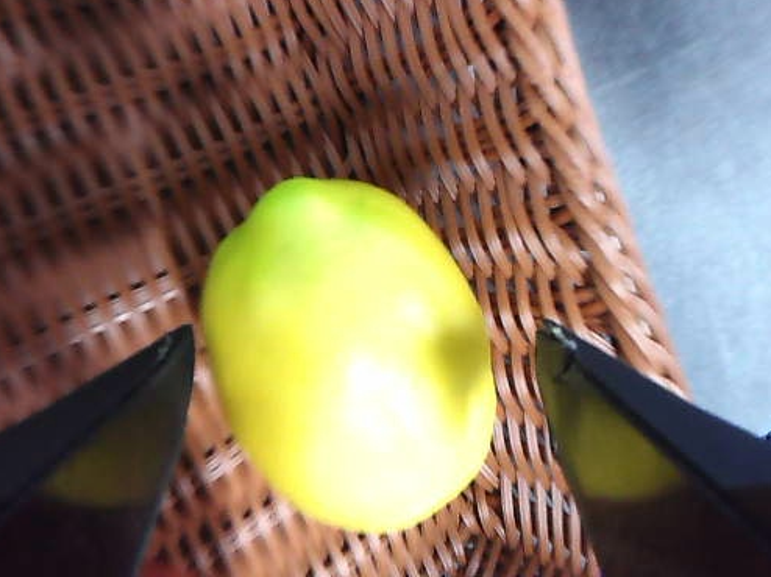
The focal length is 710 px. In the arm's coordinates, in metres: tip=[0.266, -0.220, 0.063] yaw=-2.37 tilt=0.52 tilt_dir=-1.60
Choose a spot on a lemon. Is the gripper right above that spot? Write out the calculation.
Lemon: pixel (347, 353)
Where the gripper would land: (367, 346)
Offset right in the picture: about -0.007 m
Offset up in the picture: about 0.001 m
Picture right, in the arm's axes = (cos(yaw), sin(yaw)) = (cos(-2.37), sin(-2.37)) = (-0.717, -0.697)
Picture up, in the arm's axes = (-sin(yaw), cos(yaw)) = (0.697, -0.717)
Move = offset right * picture right + offset up * picture up = -0.007 * (-0.717, -0.697) + 0.001 * (0.697, -0.717) = (0.006, 0.004) m
Target = tip + move = (0.266, -0.220) + (0.006, 0.004) = (0.272, -0.216) m
Distance to move = sqrt(0.006^2 + 0.004^2) = 0.007 m
Lined up (within 0.02 m)? 0.007 < 0.02, so yes
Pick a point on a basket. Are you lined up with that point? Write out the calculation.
Basket: pixel (169, 63)
Where the gripper would land: (367, 346)
Offset right in the picture: about -0.030 m
Offset up in the picture: about 0.060 m
Picture right, in the arm's axes = (cos(yaw), sin(yaw)) = (cos(-2.37), sin(-2.37)) = (-0.717, -0.697)
Picture up, in the arm's axes = (-sin(yaw), cos(yaw)) = (0.697, -0.717)
Move = offset right * picture right + offset up * picture up = -0.030 * (-0.717, -0.697) + 0.060 * (0.697, -0.717) = (0.063, -0.022) m
Target = tip + move = (0.266, -0.220) + (0.063, -0.022) = (0.329, -0.242) m
Distance to move = sqrt(0.063^2 + (-0.022)^2) = 0.067 m
Lined up (within 0.02 m)? 0.067 >= 0.02, so no
